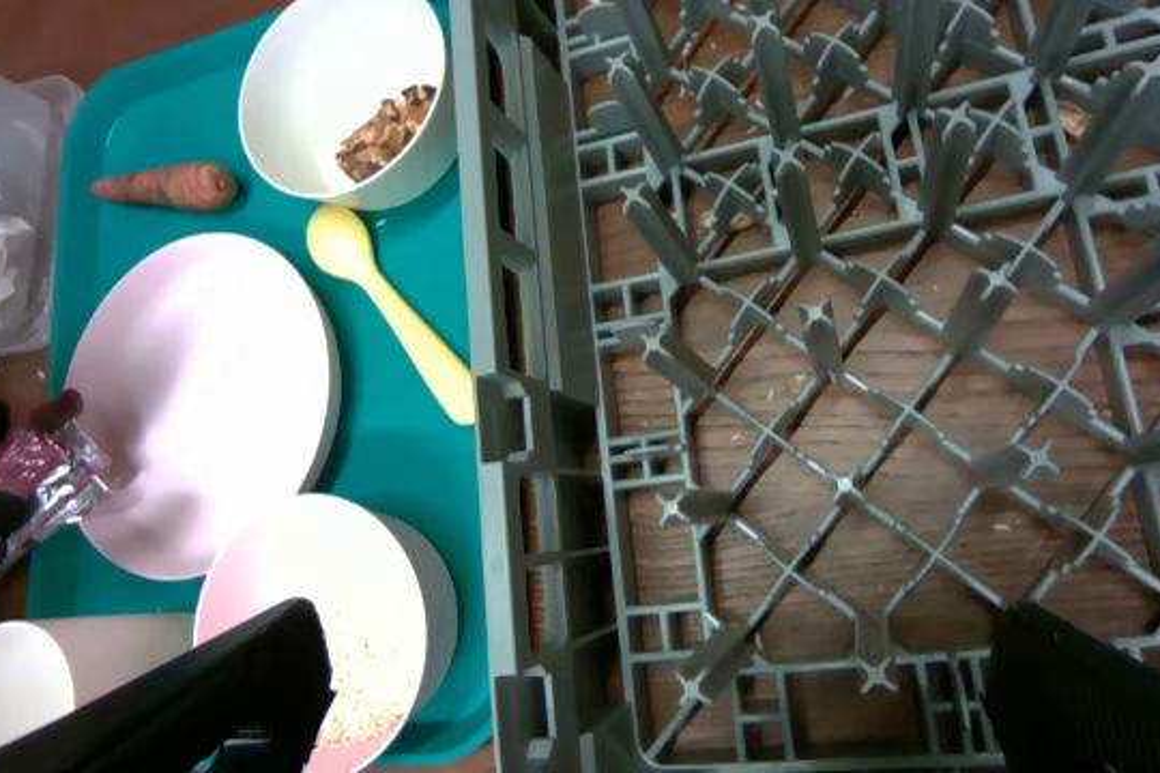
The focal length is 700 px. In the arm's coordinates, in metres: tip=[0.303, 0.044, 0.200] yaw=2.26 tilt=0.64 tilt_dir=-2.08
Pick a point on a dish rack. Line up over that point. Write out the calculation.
Dish rack: pixel (907, 267)
Spot straight below the gripper: (781, 549)
Gap right in the image ≈ 0.054 m
Gap up in the image ≈ 0.117 m
Image right, in the arm's axes = (cos(yaw), sin(yaw)) = (cos(2.26), sin(2.26)) = (-0.636, 0.772)
Image up, in the arm's axes = (-sin(yaw), cos(yaw)) = (-0.772, -0.636)
Move = gap right * image right + gap up * image up = 0.054 * (-0.636, 0.772) + 0.117 * (-0.772, -0.636) = (-0.125, -0.033) m
New position = tip + move = (0.303, 0.044) + (-0.125, -0.033) = (0.178, 0.011) m
Distance to move = sqrt((-0.125)^2 + (-0.033)^2) = 0.129 m
Lined up before moving (within 0.02 m)? 0.129 >= 0.02, so no
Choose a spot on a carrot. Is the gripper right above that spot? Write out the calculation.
Carrot: pixel (185, 185)
Spot straight below the gripper: (781, 549)
Gap right in the image ≈ -0.327 m
Gap up in the image ≈ 0.191 m
Image right, in the arm's axes = (cos(yaw), sin(yaw)) = (cos(2.26), sin(2.26)) = (-0.636, 0.772)
Image up, in the arm's axes = (-sin(yaw), cos(yaw)) = (-0.772, -0.636)
Move = gap right * image right + gap up * image up = -0.327 * (-0.636, 0.772) + 0.191 * (-0.772, -0.636) = (0.061, -0.374) m
New position = tip + move = (0.303, 0.044) + (0.061, -0.374) = (0.364, -0.330) m
Distance to move = sqrt(0.061^2 + (-0.374)^2) = 0.379 m
Lined up (within 0.02 m)? 0.379 >= 0.02, so no
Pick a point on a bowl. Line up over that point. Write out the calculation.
Bowl: pixel (344, 50)
Spot straight below the gripper: (781, 549)
Gap right in the image ≈ -0.225 m
Gap up in the image ≈ 0.254 m
Image right, in the arm's axes = (cos(yaw), sin(yaw)) = (cos(2.26), sin(2.26)) = (-0.636, 0.772)
Image up, in the arm's axes = (-sin(yaw), cos(yaw)) = (-0.772, -0.636)
Move = gap right * image right + gap up * image up = -0.225 * (-0.636, 0.772) + 0.254 * (-0.772, -0.636) = (-0.053, -0.335) m
New position = tip + move = (0.303, 0.044) + (-0.053, -0.335) = (0.250, -0.291) m
Distance to move = sqrt((-0.053)^2 + (-0.335)^2) = 0.339 m
Lined up before moving (within 0.02 m)? 0.339 >= 0.02, so no
